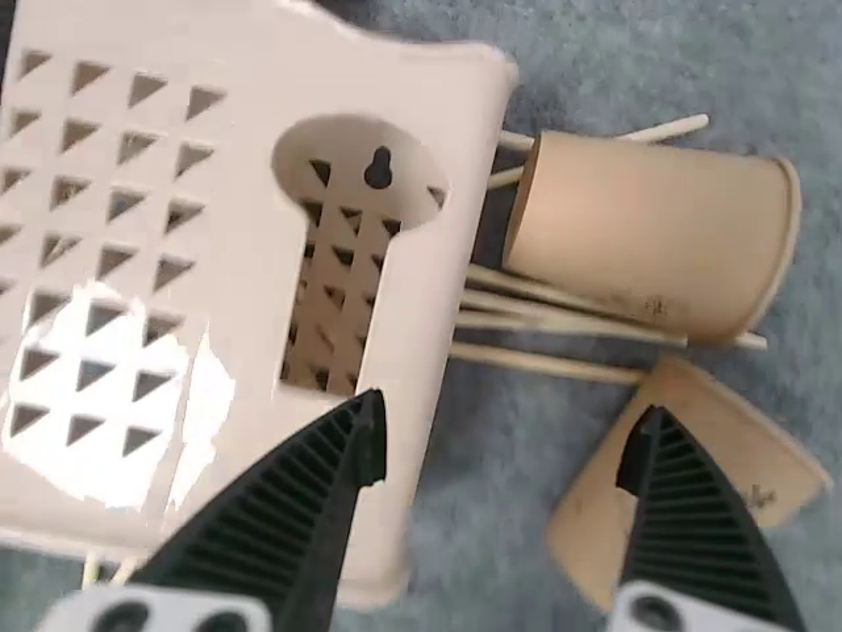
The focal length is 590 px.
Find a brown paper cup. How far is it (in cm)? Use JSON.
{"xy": [674, 236], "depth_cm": 20.1}
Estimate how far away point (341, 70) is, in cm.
18.6
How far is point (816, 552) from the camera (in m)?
0.268
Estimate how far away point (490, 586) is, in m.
0.256
